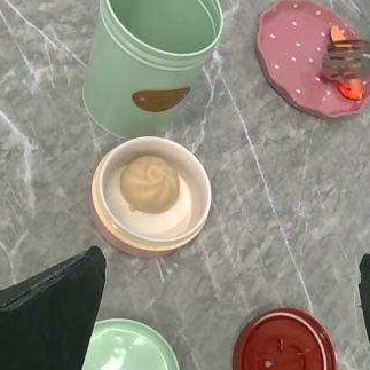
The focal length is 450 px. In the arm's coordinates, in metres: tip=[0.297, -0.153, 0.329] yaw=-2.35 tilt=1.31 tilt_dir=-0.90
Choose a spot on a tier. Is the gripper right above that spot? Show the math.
Tier: at (183, 216)
Spot straight below the gripper: (106, 348)
Offset right in the image ≈ 0.060 m
Offset up in the image ≈ 0.135 m
Image right, in the arm's axes = (cos(yaw), sin(yaw)) = (cos(-2.35), sin(-2.35)) = (-0.703, -0.711)
Image up, in the arm's axes = (-sin(yaw), cos(yaw)) = (0.711, -0.703)
Move = offset right * image right + offset up * image up = 0.060 * (-0.703, -0.711) + 0.135 * (0.711, -0.703) = (0.054, -0.138) m
New position = tip + move = (0.297, -0.153) + (0.054, -0.138) = (0.351, -0.291) m
Distance to move = sqrt(0.054^2 + (-0.138)^2) = 0.148 m
Lined up (within 0.02 m)? 0.148 >= 0.02, so no
